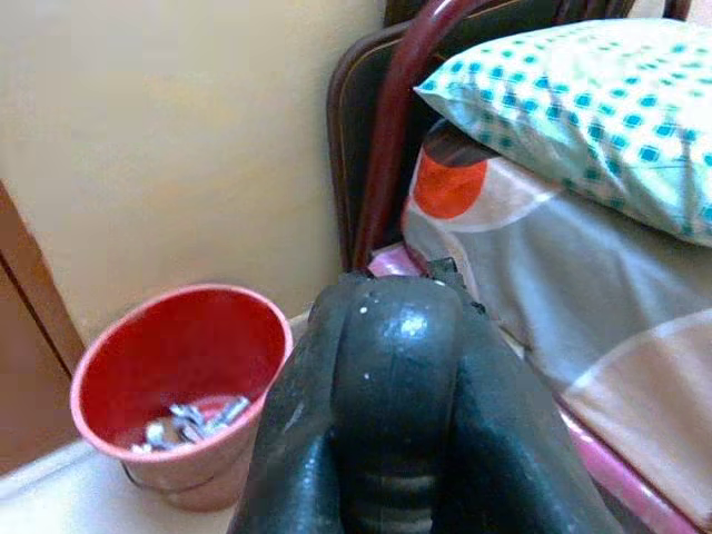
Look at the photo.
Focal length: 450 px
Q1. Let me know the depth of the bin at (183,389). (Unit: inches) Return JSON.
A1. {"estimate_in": 30.3}

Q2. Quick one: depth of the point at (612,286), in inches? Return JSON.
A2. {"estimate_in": 18.6}

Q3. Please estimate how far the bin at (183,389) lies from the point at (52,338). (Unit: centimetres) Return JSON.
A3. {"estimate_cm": 21.8}

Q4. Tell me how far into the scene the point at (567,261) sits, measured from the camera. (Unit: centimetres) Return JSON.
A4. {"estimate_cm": 49.8}

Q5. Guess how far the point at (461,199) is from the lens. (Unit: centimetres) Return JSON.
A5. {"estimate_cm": 58.3}

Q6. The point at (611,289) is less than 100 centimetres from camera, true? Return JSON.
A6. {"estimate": true}

